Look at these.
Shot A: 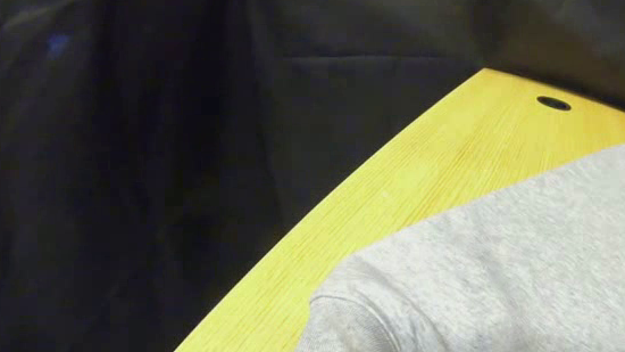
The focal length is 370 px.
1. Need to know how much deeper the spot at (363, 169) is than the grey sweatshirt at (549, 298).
6.1 in.
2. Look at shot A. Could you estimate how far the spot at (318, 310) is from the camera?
6.2 in.
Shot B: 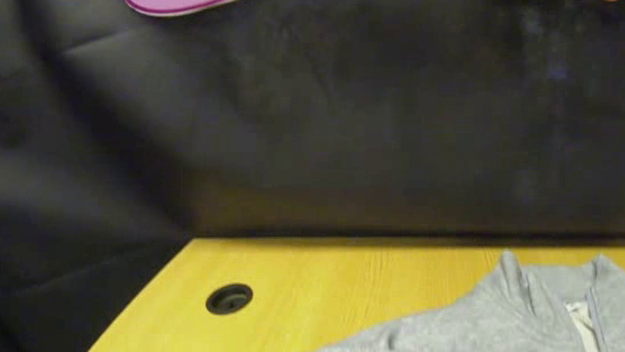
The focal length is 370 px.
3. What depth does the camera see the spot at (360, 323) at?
10.7 in.
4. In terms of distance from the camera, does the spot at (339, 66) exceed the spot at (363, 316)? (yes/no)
Yes.
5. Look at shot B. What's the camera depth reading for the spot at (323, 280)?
13.4 in.
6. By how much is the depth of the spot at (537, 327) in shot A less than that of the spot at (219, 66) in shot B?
9.1 in.
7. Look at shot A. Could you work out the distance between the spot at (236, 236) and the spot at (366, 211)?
19.0 in.
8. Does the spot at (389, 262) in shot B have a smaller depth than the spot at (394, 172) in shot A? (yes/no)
No.
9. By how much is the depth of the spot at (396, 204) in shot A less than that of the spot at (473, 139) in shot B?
2.6 in.
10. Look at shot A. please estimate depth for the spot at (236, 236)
27.2 in.
